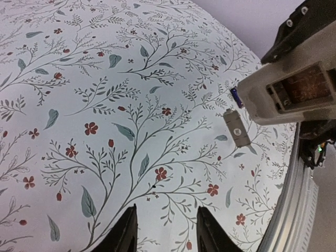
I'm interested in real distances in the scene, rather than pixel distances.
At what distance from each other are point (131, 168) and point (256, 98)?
0.474ft

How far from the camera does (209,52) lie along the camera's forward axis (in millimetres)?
381

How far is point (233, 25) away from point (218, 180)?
1.836ft

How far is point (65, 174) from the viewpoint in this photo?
6.23 inches

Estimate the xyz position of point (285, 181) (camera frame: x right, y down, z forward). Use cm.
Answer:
(23.0, 11.1, 28.2)

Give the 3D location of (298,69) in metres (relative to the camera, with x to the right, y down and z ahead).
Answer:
(0.076, -0.031, 0.081)

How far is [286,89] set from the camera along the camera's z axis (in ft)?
0.338

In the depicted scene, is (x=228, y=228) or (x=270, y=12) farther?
(x=270, y=12)

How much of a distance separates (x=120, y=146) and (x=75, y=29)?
230 millimetres

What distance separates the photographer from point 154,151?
212 millimetres

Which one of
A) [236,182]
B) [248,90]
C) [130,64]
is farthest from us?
[130,64]

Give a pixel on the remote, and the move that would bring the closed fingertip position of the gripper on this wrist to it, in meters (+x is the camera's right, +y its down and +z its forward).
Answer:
(286,91), offset (0.083, -0.074, 0.011)

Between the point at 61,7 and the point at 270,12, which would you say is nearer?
the point at 61,7

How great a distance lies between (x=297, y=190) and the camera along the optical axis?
0.933 feet

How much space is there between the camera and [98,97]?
21.7cm

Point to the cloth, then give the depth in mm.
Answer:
(173, 126), 240 mm

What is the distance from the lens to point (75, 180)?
0.526ft

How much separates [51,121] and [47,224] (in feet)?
0.367

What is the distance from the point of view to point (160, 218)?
0.174 meters
